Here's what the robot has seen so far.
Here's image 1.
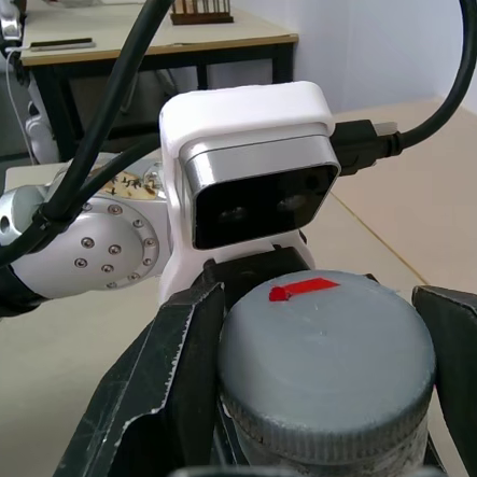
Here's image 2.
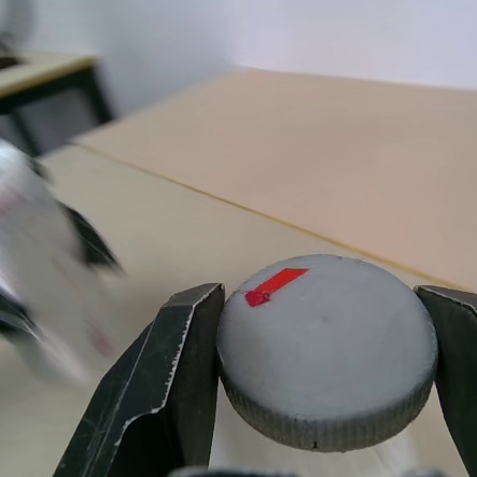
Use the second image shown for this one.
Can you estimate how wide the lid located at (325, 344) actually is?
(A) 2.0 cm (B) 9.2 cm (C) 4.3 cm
C
